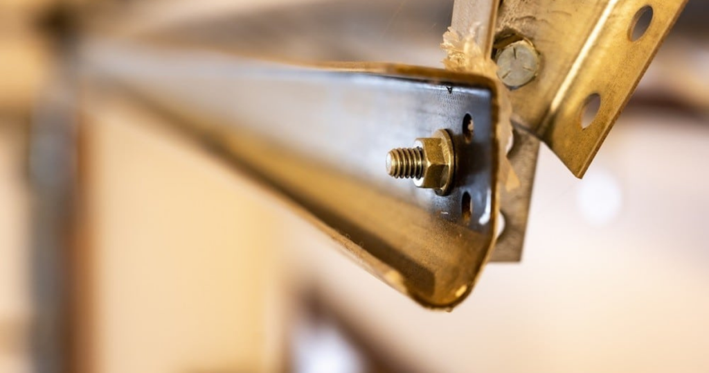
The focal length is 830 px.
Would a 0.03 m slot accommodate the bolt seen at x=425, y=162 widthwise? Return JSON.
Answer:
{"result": true}
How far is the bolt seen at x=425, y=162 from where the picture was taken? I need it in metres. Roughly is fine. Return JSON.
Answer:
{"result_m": 0.28}
